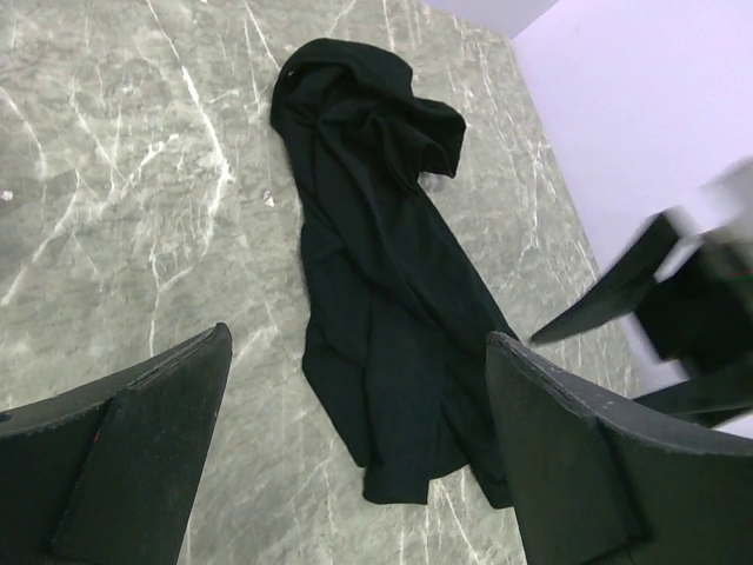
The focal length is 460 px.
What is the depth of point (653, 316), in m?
0.301
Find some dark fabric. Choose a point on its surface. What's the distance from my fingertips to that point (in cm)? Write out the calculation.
Where the fingertips would meet: at (356, 340), depth ≈ 14.9 cm
Dark fabric: at (404, 311), depth ≈ 41.9 cm
Ahead = object depth − fingertip depth = 41.9 − 14.9 = 27.0 cm
Right of the fingertips ≈ 3.2 cm
Down from the fingertips ≈ 0.6 cm
Total distance = √(ahead² + right² + down²) = √(27.0² + 3.2² + 0.6²) = 27.2 cm
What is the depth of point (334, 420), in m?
0.364
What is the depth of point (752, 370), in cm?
21.9
